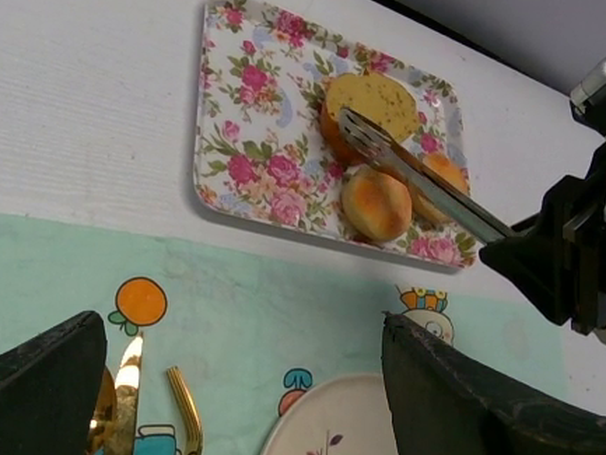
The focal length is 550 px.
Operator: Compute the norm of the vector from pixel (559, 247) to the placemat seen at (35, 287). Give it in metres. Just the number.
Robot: 0.313
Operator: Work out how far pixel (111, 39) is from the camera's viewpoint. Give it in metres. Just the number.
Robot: 0.422
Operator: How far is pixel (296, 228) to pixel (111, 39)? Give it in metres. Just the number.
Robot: 0.204
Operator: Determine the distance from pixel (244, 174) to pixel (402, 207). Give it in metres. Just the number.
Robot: 0.138
